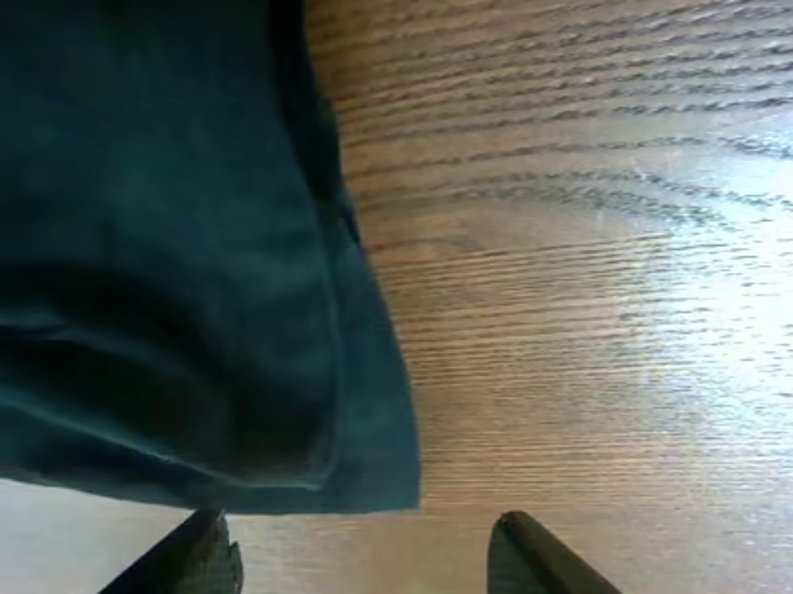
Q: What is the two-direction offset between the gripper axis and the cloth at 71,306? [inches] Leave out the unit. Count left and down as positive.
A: +2.8, -0.4
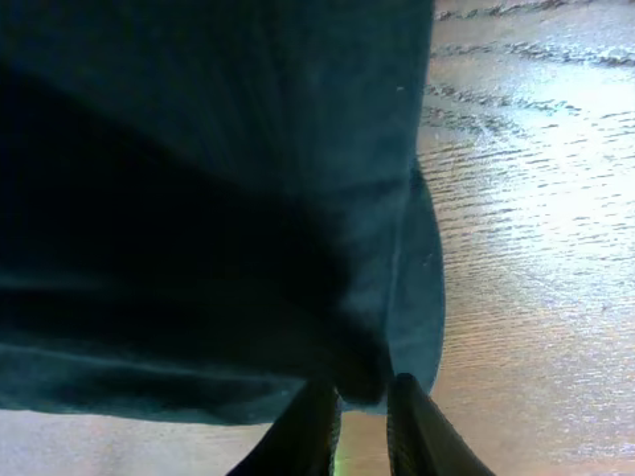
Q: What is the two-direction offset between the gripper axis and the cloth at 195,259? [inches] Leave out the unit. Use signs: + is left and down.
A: +1.7, -0.7
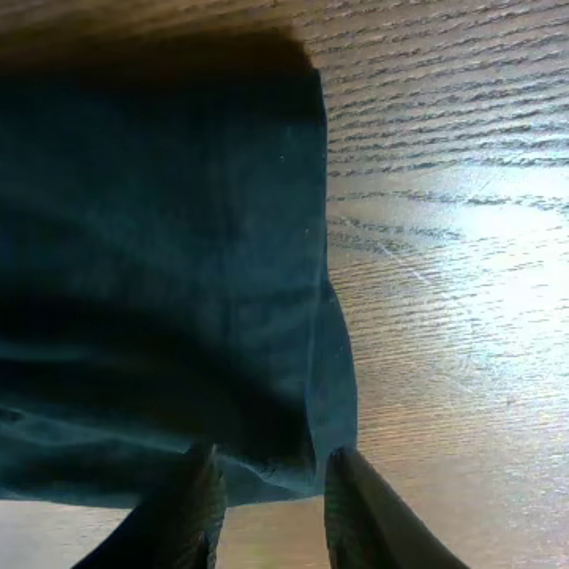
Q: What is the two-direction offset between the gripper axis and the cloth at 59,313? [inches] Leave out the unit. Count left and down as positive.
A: +2.4, -0.1
